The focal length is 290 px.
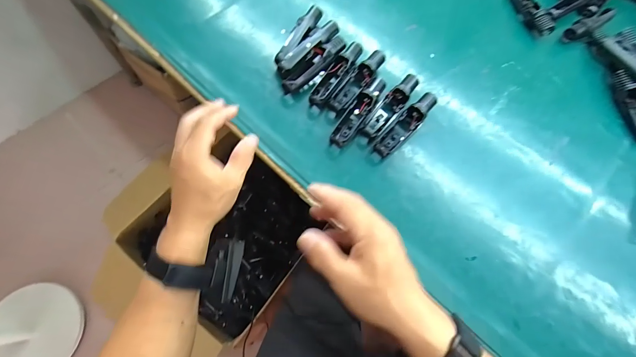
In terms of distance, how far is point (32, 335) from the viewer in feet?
2.979

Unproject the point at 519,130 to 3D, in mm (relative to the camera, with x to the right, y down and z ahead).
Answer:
(301, -72, 439)

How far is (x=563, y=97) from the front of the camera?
480mm

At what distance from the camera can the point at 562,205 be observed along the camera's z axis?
0.399m

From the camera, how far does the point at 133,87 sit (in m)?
1.319

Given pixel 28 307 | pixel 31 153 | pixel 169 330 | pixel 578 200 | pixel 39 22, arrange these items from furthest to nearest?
1. pixel 31 153
2. pixel 39 22
3. pixel 28 307
4. pixel 578 200
5. pixel 169 330

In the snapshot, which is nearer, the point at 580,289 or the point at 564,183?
the point at 580,289

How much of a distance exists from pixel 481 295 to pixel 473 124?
24.3cm

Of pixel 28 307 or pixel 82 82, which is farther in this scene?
pixel 82 82

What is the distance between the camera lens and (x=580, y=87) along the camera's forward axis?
493mm

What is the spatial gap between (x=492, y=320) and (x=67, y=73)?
159.1 centimetres

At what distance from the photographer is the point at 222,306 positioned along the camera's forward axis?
2.561ft

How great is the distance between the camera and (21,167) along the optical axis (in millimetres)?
1207

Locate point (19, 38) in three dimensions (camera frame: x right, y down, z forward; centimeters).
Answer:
(-104.0, -49.0, 102.6)

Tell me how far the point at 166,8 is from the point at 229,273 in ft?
3.563

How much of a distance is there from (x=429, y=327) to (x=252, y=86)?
0.379 meters

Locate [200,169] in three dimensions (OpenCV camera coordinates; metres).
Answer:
(-0.124, -0.010, 0.310)

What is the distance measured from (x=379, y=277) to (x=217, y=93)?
33.8 centimetres

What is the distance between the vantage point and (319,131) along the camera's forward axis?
42.6cm

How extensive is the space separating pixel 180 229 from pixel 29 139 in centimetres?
140.5

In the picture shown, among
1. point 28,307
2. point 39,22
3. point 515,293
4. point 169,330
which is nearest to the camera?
point 169,330

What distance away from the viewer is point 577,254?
373 mm

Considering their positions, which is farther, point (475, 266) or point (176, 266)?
point (475, 266)
